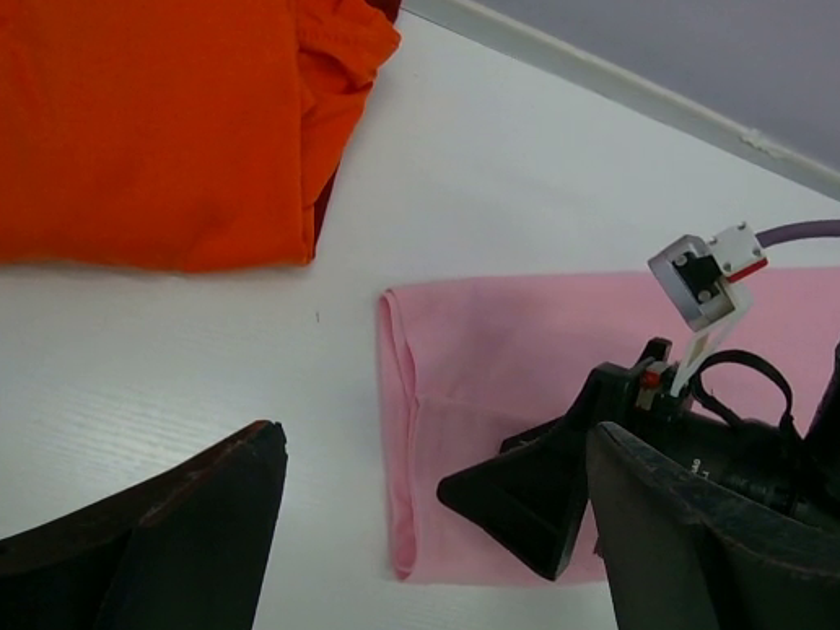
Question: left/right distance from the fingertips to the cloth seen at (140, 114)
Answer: I'd say 0.158 meters left.

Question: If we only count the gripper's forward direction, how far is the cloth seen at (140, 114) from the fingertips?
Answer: Around 0.222 meters forward.

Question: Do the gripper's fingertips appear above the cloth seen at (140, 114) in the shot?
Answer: No.

